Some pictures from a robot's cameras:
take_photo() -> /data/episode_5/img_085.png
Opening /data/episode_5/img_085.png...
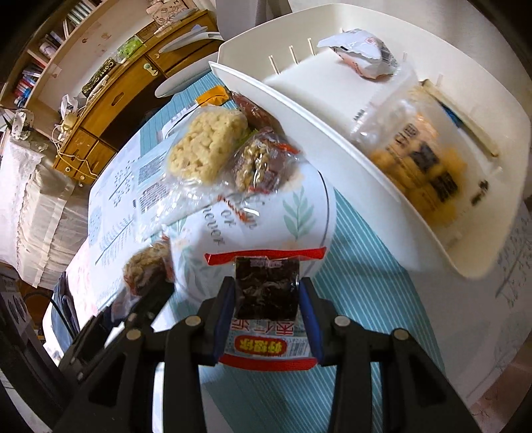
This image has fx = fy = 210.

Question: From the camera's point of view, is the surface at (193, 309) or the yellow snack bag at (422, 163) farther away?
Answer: surface at (193, 309)

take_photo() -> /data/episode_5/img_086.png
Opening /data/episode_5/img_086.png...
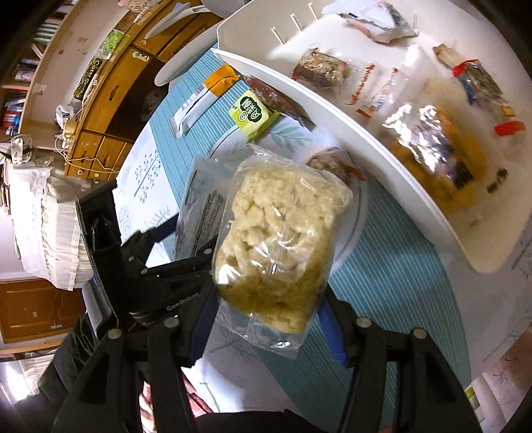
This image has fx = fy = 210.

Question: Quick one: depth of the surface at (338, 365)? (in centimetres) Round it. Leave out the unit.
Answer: 18

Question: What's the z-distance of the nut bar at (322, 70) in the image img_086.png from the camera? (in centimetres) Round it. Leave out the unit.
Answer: 15

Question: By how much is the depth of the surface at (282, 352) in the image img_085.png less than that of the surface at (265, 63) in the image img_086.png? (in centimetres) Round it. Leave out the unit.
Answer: 10

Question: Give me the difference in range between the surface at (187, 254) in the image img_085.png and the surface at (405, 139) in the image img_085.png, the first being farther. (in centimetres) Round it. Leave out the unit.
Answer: 11

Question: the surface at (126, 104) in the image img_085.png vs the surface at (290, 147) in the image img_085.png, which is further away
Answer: surface at (126, 104) in the image img_085.png

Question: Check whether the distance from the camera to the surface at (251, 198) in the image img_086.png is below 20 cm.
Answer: Yes

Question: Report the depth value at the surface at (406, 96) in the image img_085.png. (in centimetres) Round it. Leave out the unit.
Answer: 9

